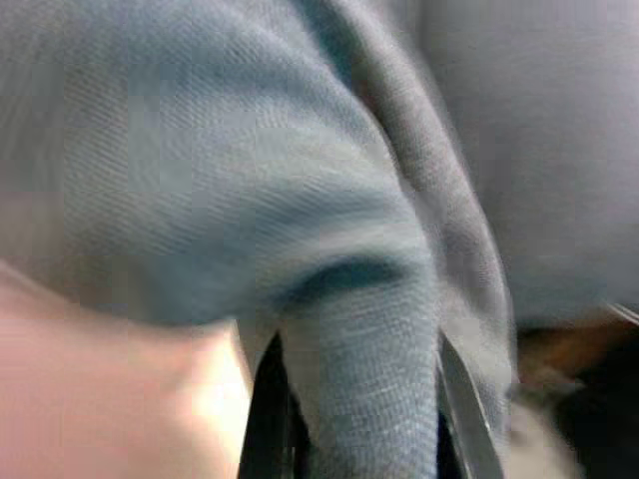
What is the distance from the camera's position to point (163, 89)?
2.40 inches

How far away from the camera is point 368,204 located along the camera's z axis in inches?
2.44

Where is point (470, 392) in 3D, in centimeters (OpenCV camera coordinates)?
(2.6, 2.7, 7.1)

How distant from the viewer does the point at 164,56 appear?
6.0 cm

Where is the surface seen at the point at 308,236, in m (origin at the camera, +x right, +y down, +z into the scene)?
(-0.002, 0.000, 0.058)

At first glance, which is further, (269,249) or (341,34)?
(341,34)

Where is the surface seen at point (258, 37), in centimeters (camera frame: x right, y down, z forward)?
(-1.0, -3.2, 6.4)

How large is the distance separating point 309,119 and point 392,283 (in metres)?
0.03

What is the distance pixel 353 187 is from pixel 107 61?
0.135 ft

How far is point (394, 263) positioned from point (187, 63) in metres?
0.04

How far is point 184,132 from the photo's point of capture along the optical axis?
0.06m

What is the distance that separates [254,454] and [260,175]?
0.138 ft

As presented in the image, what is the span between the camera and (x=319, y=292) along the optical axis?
6.0cm

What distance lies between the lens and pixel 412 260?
6.3 centimetres

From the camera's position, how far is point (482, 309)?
118 mm

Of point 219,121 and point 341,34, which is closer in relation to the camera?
point 219,121

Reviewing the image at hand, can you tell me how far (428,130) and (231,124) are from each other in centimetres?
5.0

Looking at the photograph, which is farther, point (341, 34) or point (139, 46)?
point (341, 34)

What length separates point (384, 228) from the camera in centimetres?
6.2

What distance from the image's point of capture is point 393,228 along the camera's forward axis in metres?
0.06
